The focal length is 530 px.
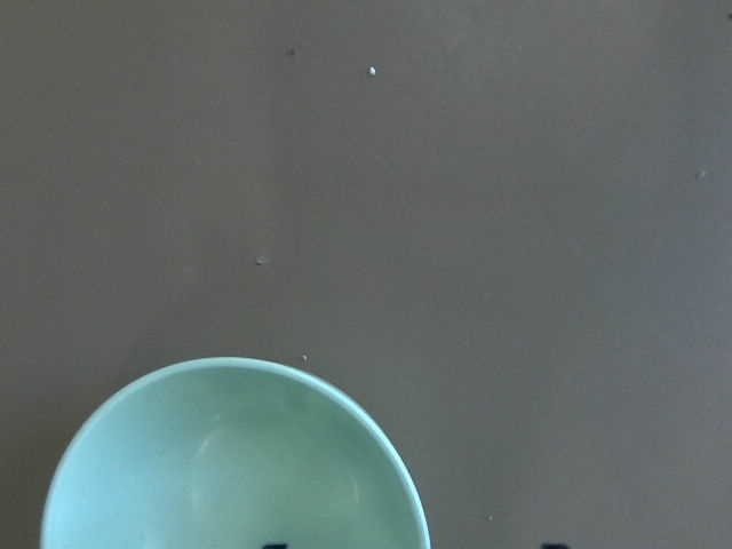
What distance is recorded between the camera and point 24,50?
0.803 feet

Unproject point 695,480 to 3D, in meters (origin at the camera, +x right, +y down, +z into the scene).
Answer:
(0.133, 0.085, 0.214)

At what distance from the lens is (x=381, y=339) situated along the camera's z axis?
22.7cm

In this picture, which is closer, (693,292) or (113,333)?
(693,292)

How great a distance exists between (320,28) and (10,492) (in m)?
0.255

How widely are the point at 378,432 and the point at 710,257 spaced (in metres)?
0.154

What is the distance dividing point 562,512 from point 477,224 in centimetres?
12.5

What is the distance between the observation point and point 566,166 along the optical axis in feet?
0.721

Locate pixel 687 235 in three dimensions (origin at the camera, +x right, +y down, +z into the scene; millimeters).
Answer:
(130, -15, 215)

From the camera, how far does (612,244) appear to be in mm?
218

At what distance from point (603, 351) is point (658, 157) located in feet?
0.272

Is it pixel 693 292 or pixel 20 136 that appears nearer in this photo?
pixel 693 292

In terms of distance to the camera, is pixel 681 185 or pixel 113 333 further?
pixel 113 333

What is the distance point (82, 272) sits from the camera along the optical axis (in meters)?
0.241

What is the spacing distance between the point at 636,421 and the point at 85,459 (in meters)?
0.217

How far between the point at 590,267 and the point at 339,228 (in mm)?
107

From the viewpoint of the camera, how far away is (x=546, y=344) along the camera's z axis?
0.723 ft

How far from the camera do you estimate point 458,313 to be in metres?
0.224

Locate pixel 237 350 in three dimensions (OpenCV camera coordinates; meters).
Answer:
(-0.057, 0.034, 0.234)

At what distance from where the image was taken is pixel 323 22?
23.0 centimetres

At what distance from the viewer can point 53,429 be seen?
24.3 cm
